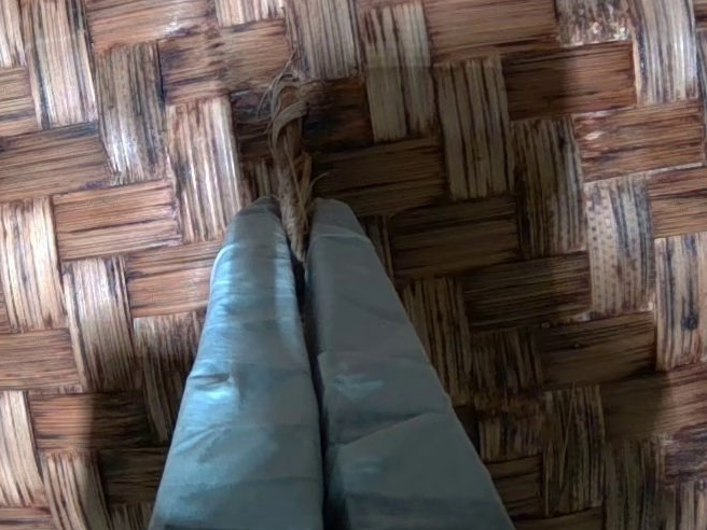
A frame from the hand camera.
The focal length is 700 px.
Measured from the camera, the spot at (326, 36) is 6 inches away.
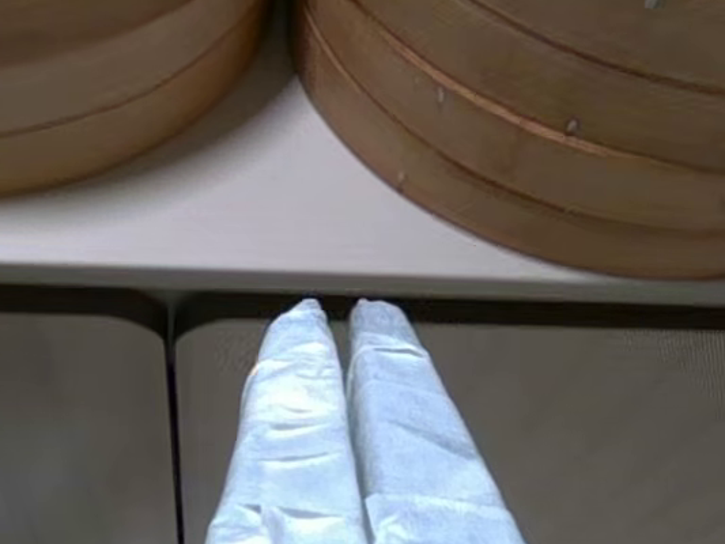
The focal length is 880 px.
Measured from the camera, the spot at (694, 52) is 10 inches away.
